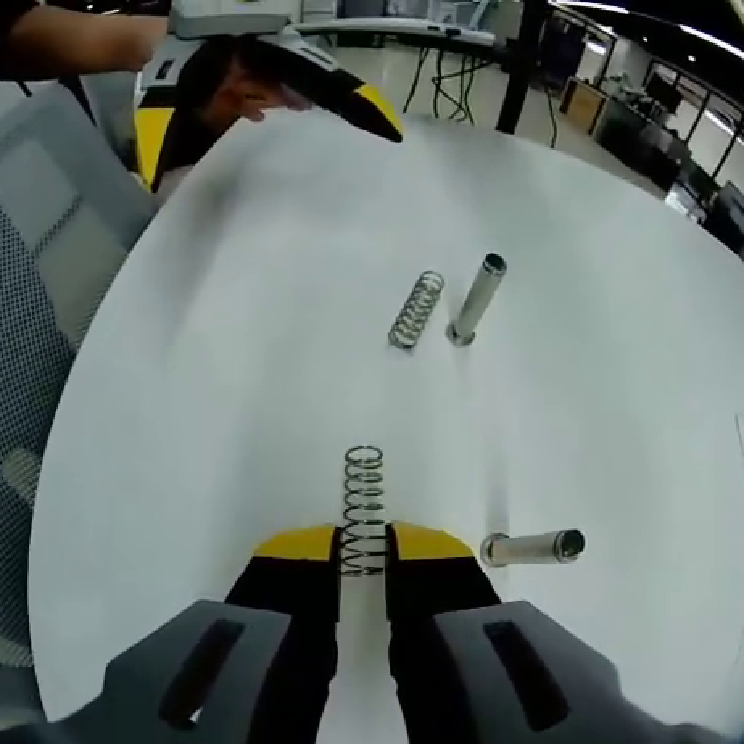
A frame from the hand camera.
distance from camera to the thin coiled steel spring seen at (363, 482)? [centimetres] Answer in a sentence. The camera sees the thin coiled steel spring seen at (363, 482) at a depth of 14.7cm.
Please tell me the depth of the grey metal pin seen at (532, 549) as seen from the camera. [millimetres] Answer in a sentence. From where the picture was taken, the grey metal pin seen at (532, 549) is about 99mm away.
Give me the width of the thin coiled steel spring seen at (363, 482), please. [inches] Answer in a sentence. Width-wise, the thin coiled steel spring seen at (363, 482) comes in at 0.7in.
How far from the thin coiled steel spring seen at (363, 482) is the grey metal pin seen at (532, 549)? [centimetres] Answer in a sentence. Between the grey metal pin seen at (532, 549) and the thin coiled steel spring seen at (363, 482), the distance is 7.8cm.
